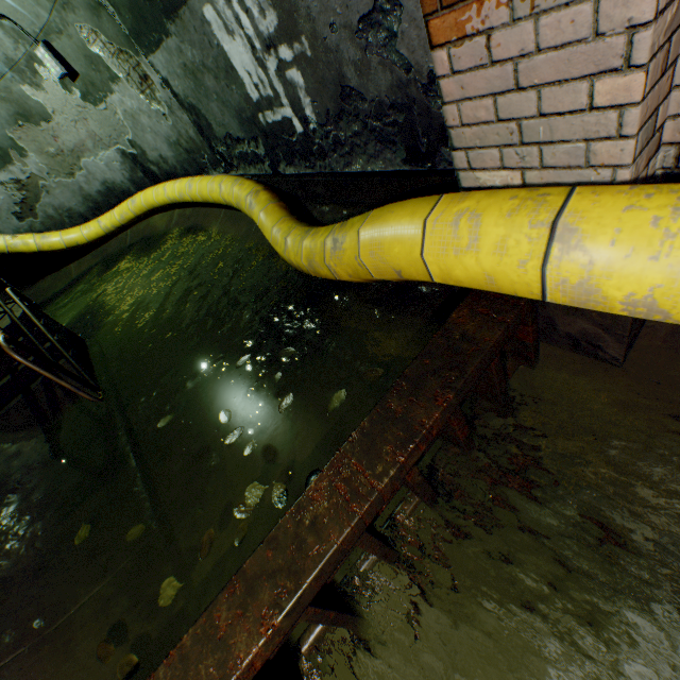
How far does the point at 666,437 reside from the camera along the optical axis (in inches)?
55.4

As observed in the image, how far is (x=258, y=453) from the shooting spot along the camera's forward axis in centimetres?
248

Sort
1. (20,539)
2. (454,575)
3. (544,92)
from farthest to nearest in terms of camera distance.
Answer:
(20,539) → (454,575) → (544,92)

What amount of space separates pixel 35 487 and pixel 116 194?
257 inches

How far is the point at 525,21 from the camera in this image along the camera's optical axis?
1.01m

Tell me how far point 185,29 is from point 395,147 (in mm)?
2539

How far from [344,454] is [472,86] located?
146cm

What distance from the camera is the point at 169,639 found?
1784 millimetres

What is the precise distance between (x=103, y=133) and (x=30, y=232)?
3.04 m

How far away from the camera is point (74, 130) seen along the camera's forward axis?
250 inches

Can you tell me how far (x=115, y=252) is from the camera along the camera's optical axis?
7.48 m

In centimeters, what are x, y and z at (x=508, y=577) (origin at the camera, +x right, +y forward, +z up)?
(72, 146, -102)

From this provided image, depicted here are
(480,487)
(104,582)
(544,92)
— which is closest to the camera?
(544,92)

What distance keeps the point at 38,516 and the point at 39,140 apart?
23.8ft

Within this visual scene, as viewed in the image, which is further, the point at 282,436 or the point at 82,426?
the point at 82,426

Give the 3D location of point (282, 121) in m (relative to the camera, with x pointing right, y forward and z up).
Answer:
(-0.57, 3.36, 2.15)

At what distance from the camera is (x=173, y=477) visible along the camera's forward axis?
2.70 meters

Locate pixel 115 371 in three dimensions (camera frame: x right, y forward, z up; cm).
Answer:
(-286, 432, -40)

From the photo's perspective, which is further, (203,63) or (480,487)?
(203,63)

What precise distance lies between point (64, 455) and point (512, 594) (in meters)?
3.83

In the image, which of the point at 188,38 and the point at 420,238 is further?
the point at 188,38

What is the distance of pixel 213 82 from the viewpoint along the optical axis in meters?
3.66

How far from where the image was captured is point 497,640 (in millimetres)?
1357
